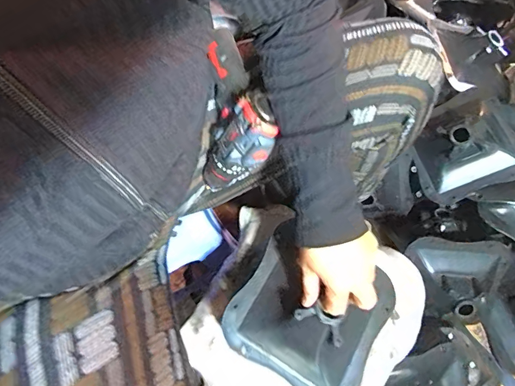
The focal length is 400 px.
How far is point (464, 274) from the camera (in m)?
0.655
